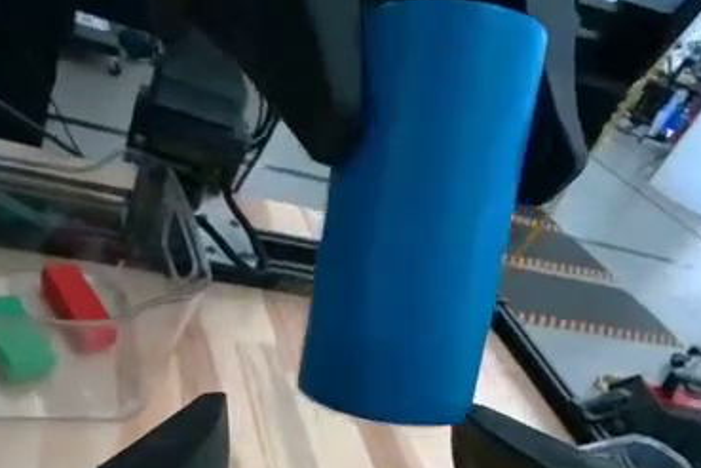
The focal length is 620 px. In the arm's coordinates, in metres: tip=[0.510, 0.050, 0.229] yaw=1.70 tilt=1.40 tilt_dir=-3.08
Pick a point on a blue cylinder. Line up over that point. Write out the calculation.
Blue cylinder: pixel (424, 187)
Spot straight below the gripper: (358, 419)
Error right in the picture ~ -0.007 m (measured in the arm's xy plane; from this camera angle, the point appears right of the landing spot)
Error up in the picture ~ 0.004 m
Picture right, in the arm's axes = (cos(yaw), sin(yaw)) = (cos(1.70), sin(1.70)) = (-0.129, 0.992)
Picture up, in the arm's axes = (-sin(yaw), cos(yaw)) = (-0.992, -0.129)
Move = error right * picture right + error up * picture up = -0.007 * (-0.129, 0.992) + 0.004 * (-0.992, -0.129) = (-0.003, -0.007) m
Target = tip + move = (0.510, 0.050) + (-0.003, -0.007) = (0.507, 0.043) m
Distance to move = sqrt((-0.003)**2 + (-0.007)**2) = 0.008 m
Lined up before moving (within 0.02 m)? 0.008 < 0.02, so yes
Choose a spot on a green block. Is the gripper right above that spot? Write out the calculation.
Green block: pixel (10, 341)
Spot straight below the gripper: (358, 419)
Error right in the picture ~ -0.113 m
Error up in the picture ~ 0.174 m
Picture right, in the arm's axes = (cos(yaw), sin(yaw)) = (cos(1.70), sin(1.70)) = (-0.129, 0.992)
Picture up, in the arm's axes = (-sin(yaw), cos(yaw)) = (-0.992, -0.129)
Move = error right * picture right + error up * picture up = -0.113 * (-0.129, 0.992) + 0.174 * (-0.992, -0.129) = (-0.158, -0.135) m
Target = tip + move = (0.510, 0.050) + (-0.158, -0.135) = (0.352, -0.085) m
Distance to move = sqrt((-0.158)**2 + (-0.135)**2) = 0.208 m
Lined up (within 0.02 m)? 0.208 >= 0.02, so no
